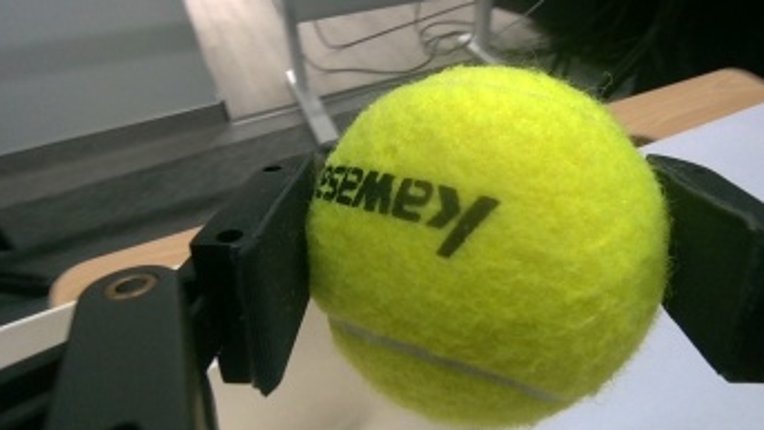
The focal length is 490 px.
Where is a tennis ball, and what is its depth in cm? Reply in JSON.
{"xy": [488, 215], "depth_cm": 7.7}
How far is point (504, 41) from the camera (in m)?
2.136
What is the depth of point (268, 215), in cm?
8.3
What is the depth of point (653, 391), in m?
0.302
